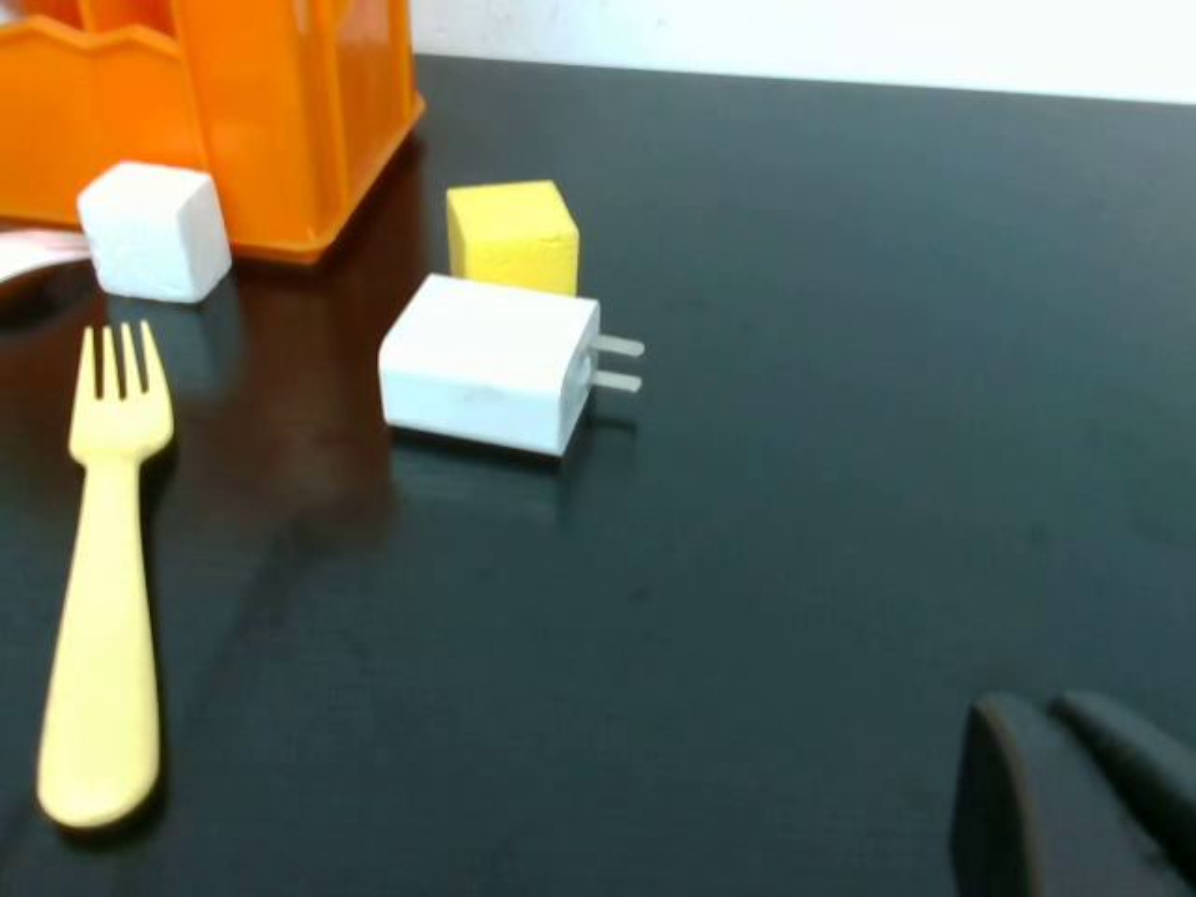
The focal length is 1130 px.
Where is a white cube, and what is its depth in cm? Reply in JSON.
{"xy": [152, 219], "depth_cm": 36.2}
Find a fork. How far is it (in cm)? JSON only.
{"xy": [98, 761], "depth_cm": 23.3}
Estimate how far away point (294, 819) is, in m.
0.236
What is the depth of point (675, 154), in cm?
49.1
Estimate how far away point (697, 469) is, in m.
0.329
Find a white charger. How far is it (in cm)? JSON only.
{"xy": [483, 363], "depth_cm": 31.8}
